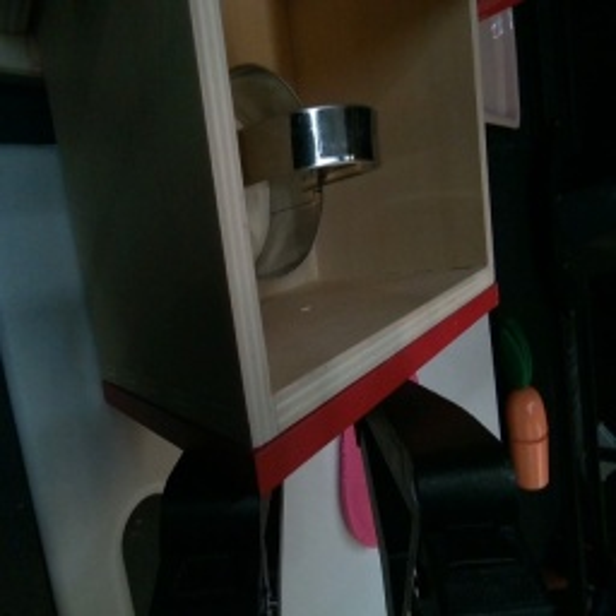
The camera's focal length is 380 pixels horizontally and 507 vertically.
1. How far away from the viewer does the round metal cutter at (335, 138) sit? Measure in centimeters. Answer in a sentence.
The camera is separated from the round metal cutter at (335, 138) by 12.1 cm.
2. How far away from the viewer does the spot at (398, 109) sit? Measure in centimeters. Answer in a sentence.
The camera is separated from the spot at (398, 109) by 14.8 cm.
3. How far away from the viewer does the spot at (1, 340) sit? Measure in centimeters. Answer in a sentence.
The camera is separated from the spot at (1, 340) by 10.7 cm.
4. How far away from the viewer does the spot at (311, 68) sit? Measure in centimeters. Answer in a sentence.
The camera is separated from the spot at (311, 68) by 17.0 cm.
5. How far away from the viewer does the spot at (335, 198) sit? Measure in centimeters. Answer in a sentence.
The camera is separated from the spot at (335, 198) by 17.1 cm.
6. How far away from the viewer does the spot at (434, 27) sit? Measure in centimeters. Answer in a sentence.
The camera is separated from the spot at (434, 27) by 13.6 cm.
